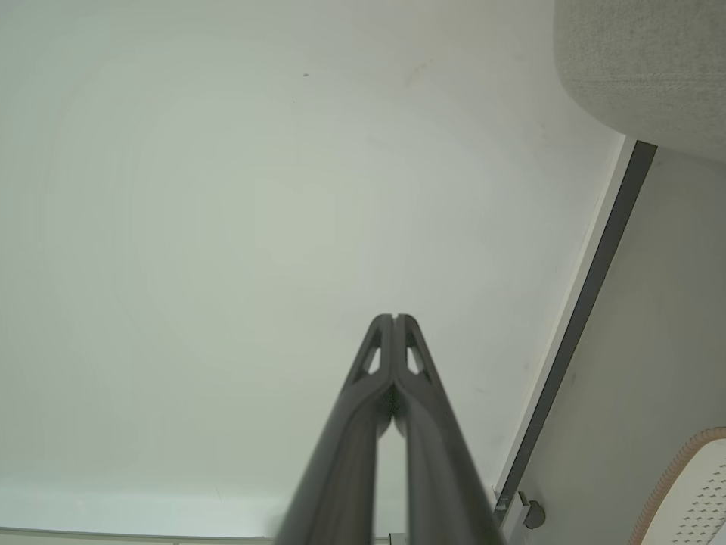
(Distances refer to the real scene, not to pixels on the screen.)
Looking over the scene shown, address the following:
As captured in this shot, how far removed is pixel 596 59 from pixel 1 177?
84.7cm

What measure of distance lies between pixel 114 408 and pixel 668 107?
1.083 meters

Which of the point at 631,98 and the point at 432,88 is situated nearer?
the point at 631,98

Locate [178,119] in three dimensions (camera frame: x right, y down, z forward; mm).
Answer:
(-277, -231, 603)

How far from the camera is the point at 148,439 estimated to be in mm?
914

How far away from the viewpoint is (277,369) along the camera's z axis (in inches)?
32.17

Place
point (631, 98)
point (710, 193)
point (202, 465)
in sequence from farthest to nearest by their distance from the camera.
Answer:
point (202, 465), point (710, 193), point (631, 98)

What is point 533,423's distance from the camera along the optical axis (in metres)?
0.868

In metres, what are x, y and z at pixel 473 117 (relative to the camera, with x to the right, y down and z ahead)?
(0.172, -0.242, 0.586)

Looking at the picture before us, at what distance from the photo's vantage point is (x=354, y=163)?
2.042 ft

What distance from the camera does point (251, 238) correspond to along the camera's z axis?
68.5 cm

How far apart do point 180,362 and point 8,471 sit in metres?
0.654

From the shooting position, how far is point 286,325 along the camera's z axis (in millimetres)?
766

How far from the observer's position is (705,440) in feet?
1.052

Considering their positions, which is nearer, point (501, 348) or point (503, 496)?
point (501, 348)

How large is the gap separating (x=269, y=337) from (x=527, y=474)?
77.7 cm

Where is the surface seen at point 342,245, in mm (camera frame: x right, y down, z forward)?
(-36, -48, 687)

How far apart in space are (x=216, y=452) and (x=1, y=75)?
0.836 metres

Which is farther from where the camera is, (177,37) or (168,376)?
(168,376)

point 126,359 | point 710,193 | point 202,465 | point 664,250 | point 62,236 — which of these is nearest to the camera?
point 710,193

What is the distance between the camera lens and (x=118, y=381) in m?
0.833

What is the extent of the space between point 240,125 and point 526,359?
0.720 m

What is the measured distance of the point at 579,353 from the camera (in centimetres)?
76.1
